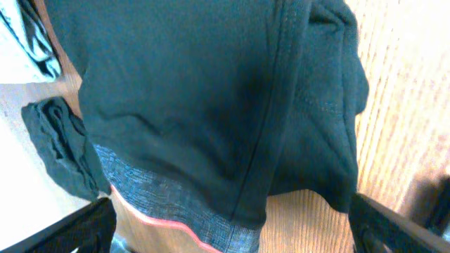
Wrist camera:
Prompt: State the distance between the gripper fingertips and the black garment @ (66,151). In cm, please.
Response: 28.0 centimetres away.

Prompt: Would a 9.2 centimetres advance of the TCP along its approach vector fall short of the black cloth @ (222,95)? True or false?
Response: false

Prompt: For the hand to aim right at the black cloth @ (222,95), up or down according to its camera?
Response: Up, toward the black cloth @ (222,95).

